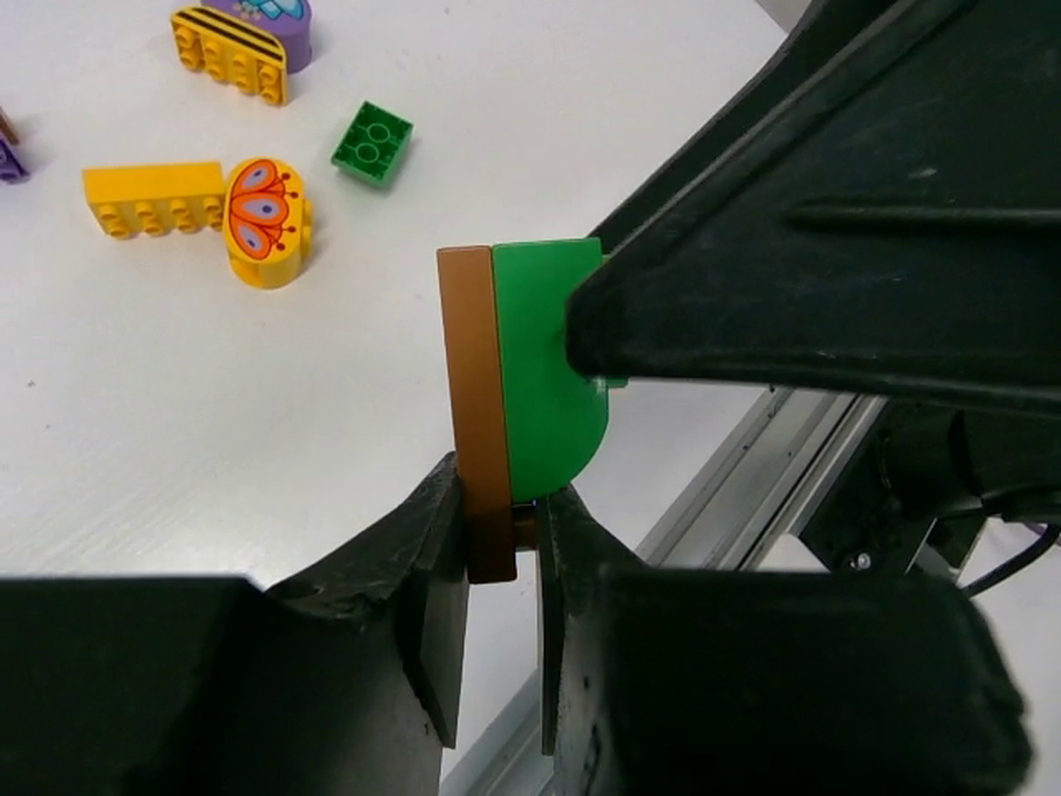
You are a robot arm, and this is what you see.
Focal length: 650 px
Swinging the camera to the left, is the purple lego seen at (277, 24) lost from view later or earlier than the middle of the current shot?
Later
When adding a border on one side to centre the purple lego seen at (277, 24), which side is left without a border, right or left?
Right
